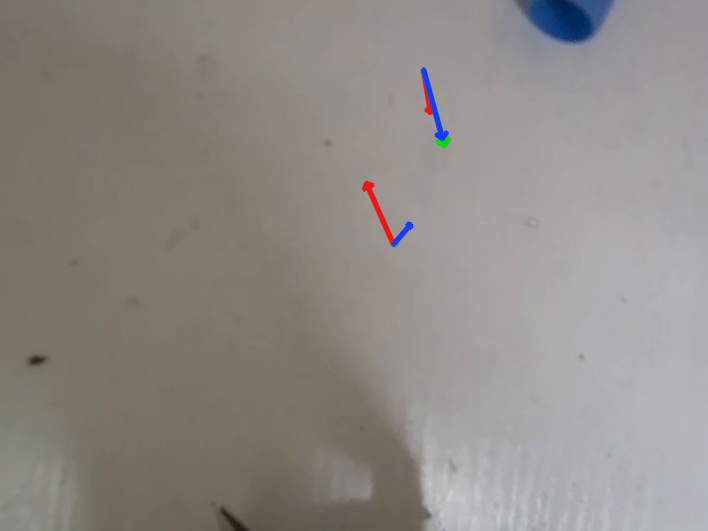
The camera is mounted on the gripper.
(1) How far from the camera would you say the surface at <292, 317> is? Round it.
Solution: 0.09 meters
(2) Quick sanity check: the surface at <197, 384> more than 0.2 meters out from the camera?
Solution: no
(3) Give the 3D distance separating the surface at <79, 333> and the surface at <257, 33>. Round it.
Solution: 0.05 meters
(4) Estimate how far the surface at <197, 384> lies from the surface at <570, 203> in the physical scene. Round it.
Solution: 0.08 meters
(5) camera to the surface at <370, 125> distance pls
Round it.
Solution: 0.09 meters
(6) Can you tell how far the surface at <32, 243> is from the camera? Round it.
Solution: 0.08 meters
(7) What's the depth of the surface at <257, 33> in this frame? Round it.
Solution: 0.08 meters
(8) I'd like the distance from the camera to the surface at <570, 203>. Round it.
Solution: 0.10 meters
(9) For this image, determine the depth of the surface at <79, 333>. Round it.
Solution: 0.08 meters
